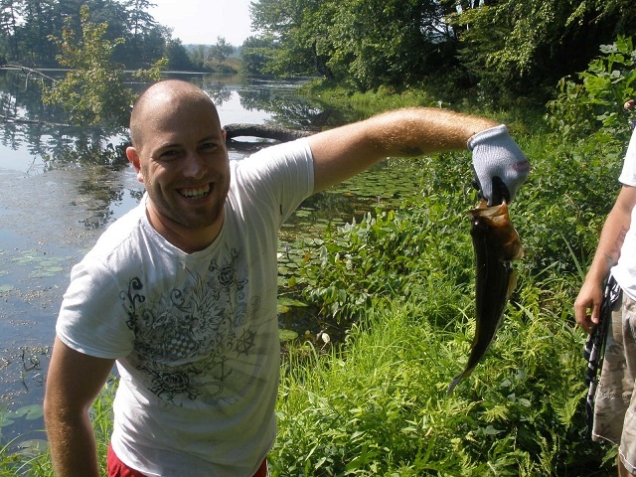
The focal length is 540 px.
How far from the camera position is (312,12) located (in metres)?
47.5

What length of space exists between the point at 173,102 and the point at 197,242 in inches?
18.9

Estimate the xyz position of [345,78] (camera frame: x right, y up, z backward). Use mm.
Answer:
(2030, 11924, -40031)

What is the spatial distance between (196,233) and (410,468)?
1.64 meters

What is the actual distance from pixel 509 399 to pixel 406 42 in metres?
28.4

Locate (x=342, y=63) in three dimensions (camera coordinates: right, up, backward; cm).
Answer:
(180, 1294, -3975)

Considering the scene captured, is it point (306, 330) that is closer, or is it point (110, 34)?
point (306, 330)

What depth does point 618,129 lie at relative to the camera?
509cm

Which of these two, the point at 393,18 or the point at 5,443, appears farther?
the point at 393,18

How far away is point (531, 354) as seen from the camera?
10.1 ft

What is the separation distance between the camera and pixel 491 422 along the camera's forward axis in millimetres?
2939

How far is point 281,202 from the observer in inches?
86.2

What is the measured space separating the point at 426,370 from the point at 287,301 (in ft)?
9.07

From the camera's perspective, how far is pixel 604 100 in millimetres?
5172

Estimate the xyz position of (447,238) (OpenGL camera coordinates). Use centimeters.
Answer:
(129, 0, -538)

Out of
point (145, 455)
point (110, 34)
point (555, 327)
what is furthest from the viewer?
point (110, 34)

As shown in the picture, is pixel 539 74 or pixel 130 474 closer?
pixel 130 474

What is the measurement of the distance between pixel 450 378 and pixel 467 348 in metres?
0.29

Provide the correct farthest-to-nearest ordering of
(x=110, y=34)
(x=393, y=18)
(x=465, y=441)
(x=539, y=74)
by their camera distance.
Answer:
1. (x=110, y=34)
2. (x=393, y=18)
3. (x=539, y=74)
4. (x=465, y=441)

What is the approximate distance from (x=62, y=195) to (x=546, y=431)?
1053 cm

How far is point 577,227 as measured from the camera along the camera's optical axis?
4523mm

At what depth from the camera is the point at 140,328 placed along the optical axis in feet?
5.79

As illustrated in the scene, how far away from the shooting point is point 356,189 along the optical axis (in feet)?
36.8
